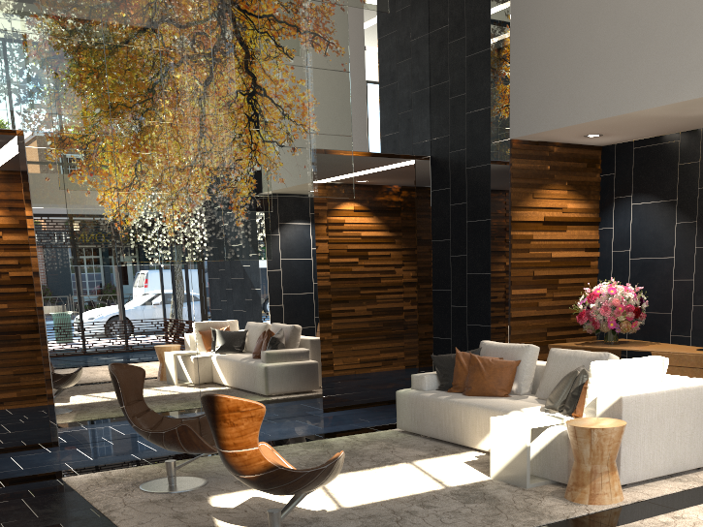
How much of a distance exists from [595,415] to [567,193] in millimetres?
3946

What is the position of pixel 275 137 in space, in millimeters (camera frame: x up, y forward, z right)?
(1095, 8031, -673)

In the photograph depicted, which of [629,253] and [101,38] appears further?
[629,253]

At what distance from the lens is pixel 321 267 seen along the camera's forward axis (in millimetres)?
12586

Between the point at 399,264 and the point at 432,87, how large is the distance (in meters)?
3.84

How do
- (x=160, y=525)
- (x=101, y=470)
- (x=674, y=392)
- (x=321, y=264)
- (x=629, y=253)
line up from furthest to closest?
(x=321, y=264)
(x=629, y=253)
(x=101, y=470)
(x=674, y=392)
(x=160, y=525)

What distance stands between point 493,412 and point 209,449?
7.57ft

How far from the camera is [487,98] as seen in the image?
9.17 m

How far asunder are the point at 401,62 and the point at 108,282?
4.06 meters

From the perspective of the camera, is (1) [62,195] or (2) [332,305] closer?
(1) [62,195]

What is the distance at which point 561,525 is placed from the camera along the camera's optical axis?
15.7 ft

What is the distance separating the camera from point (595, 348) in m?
8.20

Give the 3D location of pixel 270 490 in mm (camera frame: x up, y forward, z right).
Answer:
(-1245, 4528, -460)

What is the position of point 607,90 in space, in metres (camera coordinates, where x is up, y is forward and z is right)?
(1.48, 7.75, 2.25)

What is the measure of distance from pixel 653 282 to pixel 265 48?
4.46 m

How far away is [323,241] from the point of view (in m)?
12.6

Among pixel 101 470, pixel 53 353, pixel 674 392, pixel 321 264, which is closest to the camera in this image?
pixel 674 392

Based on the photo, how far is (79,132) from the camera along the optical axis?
7.16 m

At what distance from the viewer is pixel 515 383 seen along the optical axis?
23.9 feet

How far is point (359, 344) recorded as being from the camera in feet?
42.3

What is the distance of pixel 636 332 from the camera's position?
29.4ft

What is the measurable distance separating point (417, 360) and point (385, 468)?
23.2ft

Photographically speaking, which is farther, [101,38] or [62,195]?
[62,195]
